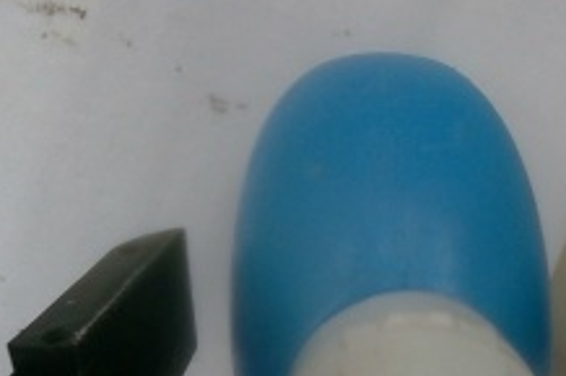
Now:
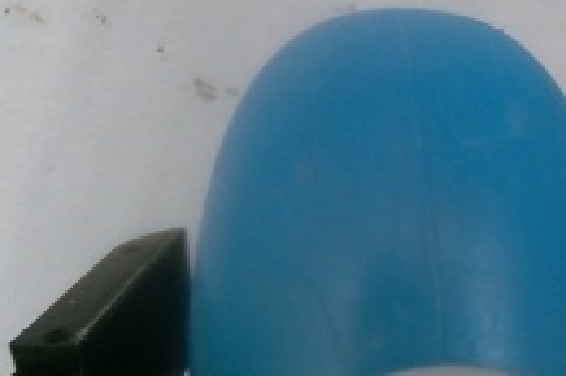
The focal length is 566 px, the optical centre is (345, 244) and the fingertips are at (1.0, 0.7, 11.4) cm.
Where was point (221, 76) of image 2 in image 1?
[233, 93]
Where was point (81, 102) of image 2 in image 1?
[107, 116]
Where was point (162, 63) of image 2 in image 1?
[179, 81]
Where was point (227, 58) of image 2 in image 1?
[237, 77]
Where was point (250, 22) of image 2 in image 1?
[258, 45]
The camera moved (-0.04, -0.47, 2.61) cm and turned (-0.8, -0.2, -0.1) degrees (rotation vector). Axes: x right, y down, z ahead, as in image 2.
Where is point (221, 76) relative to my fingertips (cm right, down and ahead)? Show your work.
Match in image 1: (233, 93)
Lens distortion: small, but the point shifts too little to triangulate reliably
Depth by eye ≈ 20.6 cm
Right of the camera = (x - centre x) * depth / focal length = (221 - 345) * 20.6 / 566 = -4.5 cm
Down from the camera = (y - centre y) * depth / focal length = (76 - 244) * 20.6 / 566 = -6.1 cm
From the fingertips = (right, down, depth) - fingertips = (-4.5, -6.1, 20.6) - (1.0, 0.7, 11.4) = (-5.5, -6.8, 9.2) cm
Between the fingers? no
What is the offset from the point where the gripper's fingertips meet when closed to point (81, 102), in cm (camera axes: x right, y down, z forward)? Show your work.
Match in image 1: (107, 116)
Lens distortion: small
With the camera's turn undone = (107, 116) rotated by (0.8, 0.2, 0.1) degrees = (109, 107)
Shift in x = 109 - 81 = 28 px
Pixels from centre = 109 - 345 = -236 px
Depth = (focal length * move right - pixels from centre * move ahead) / shift = (566 * (-0.04) - (-236) * 2.61) / 28 = (-22.64 - (-615.96)) / 28 = 593.32 / 28 = 21.2 cm
Right of the camera = (x - centre x) * depth / focal length = (81 - 345) * 21.2 / 566 = -9.9 cm
Down from the camera = (y - centre y) * depth / focal length = (102 - 244) * 21.2 / 566 = -5.3 cm
From the fingertips = (right, down, depth) - fingertips = (-9.9, -5.3, 21.2) - (1.0, 0.7, 11.4) = (-10.9, -6.0, 9.8) cm
Between the fingers? no
